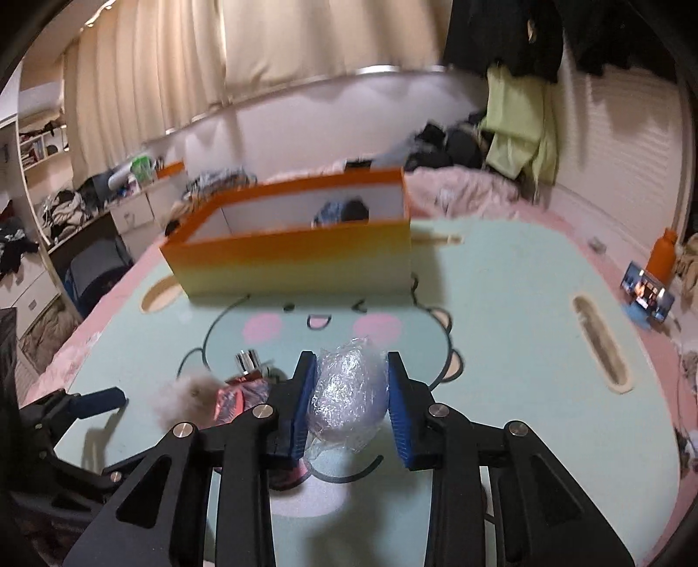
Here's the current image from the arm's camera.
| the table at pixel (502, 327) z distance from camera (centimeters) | 18 |
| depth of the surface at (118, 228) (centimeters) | 122 |
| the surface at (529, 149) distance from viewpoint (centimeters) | 75 |
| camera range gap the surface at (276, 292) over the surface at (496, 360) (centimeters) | 10 |
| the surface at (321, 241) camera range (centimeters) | 21 |
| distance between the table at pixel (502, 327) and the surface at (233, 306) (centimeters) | 24 |
